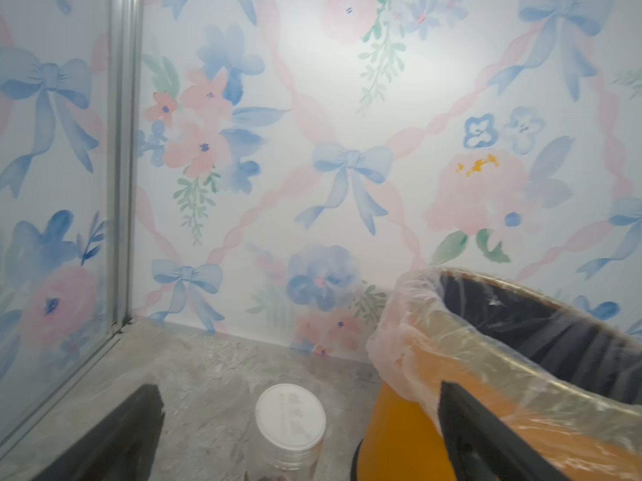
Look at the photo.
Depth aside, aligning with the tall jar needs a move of 1cm to the left and 16cm down.
